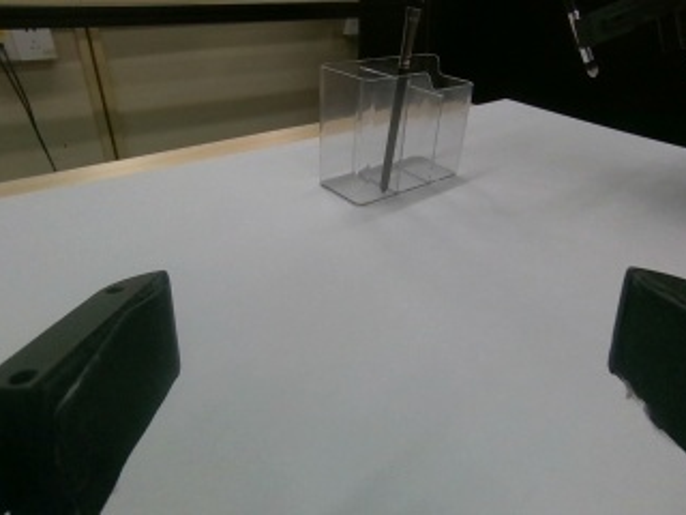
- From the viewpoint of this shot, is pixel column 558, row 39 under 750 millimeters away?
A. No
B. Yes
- A. No
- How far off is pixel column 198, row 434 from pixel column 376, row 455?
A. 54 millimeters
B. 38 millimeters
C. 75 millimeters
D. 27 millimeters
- C. 75 millimeters
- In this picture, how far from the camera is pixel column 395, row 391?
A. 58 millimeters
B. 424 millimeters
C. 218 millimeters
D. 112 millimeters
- C. 218 millimeters
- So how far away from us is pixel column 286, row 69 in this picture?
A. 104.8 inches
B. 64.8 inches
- B. 64.8 inches
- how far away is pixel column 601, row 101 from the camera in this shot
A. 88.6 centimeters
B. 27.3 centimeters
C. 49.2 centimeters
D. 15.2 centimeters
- A. 88.6 centimeters
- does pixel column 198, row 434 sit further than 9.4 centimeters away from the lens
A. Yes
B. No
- A. Yes
